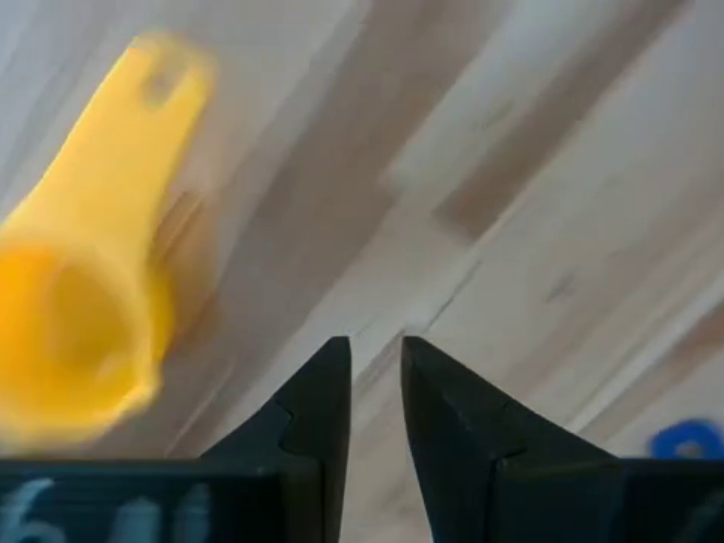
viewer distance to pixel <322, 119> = 17.6 cm
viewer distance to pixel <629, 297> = 19.4 cm
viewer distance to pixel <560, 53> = 17.1 cm
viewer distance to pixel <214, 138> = 17.8 cm
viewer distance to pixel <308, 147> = 17.9 cm
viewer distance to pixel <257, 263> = 19.0 cm
